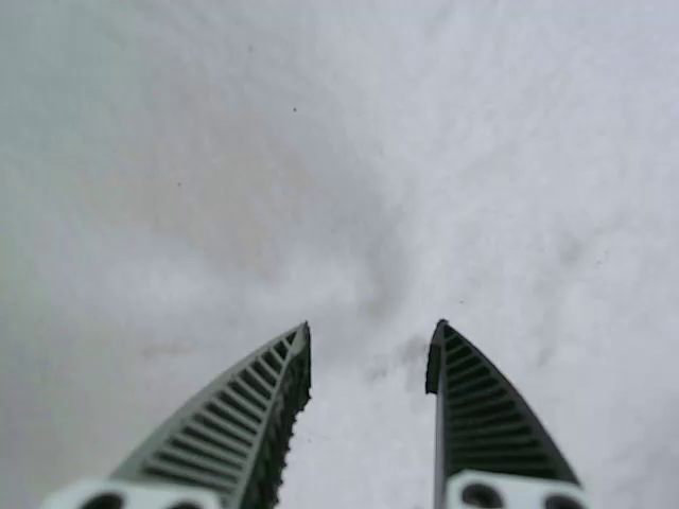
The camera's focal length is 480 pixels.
How far are the point at [445, 209] and the point at [320, 440] from each other? (Unit: cm) Roughly is fine. Digits only.
8

the depth at the point at [361, 261]? (Unit: cm) Roughly is fine. Digits only.
13

From the point at [181, 76], how far is the point at [294, 281]? (Unit: cm) Roughly is fine. Digits only.
6

In three-dimensional space, how far apart are the point at [370, 364] and the point at [361, 261]? (Unit: cm) Roughly is fine. Digits only.
3

Range to the point at [294, 281]? (Unit: cm) Roughly is fine. Digits only.
14

Tell me if the point at [181, 76] is nearer to the camera than 6.5cm. Reply YES or NO.
NO

More than 5cm between the camera and the point at [538, 102]? Reply YES or NO.
YES

